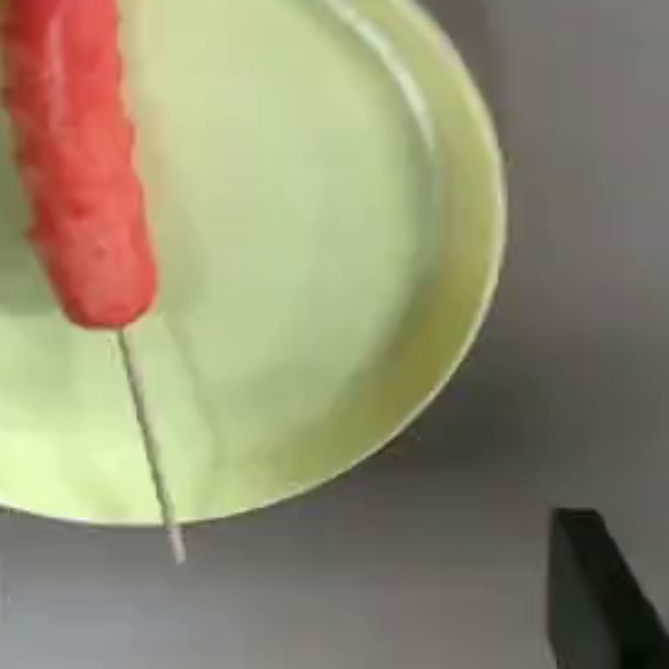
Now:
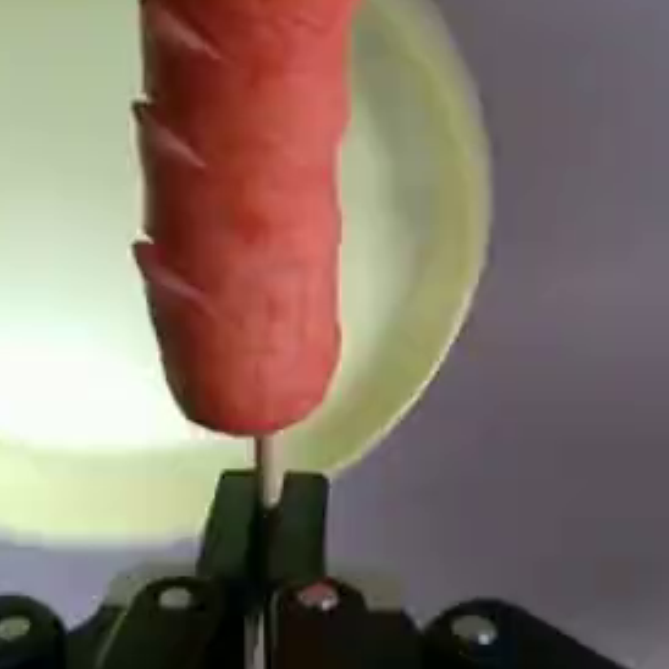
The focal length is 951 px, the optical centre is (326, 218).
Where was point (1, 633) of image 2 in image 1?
on the gripper
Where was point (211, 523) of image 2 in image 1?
on the gripper
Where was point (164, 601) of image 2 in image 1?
on the gripper
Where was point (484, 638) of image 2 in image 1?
on the gripper
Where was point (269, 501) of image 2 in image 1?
on the gripper
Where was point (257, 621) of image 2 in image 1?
on the gripper
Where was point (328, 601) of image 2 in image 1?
on the gripper
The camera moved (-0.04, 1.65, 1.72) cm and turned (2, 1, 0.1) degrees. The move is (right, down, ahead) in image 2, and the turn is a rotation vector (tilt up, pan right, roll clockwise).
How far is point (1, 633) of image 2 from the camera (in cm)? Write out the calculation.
Match in image 1: it moves with the camera, so can't triangulate
Depth ≈ 10.2 cm
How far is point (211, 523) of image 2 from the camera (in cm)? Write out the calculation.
Match in image 1: it moves with the camera, so can't triangulate
Depth ≈ 13.2 cm
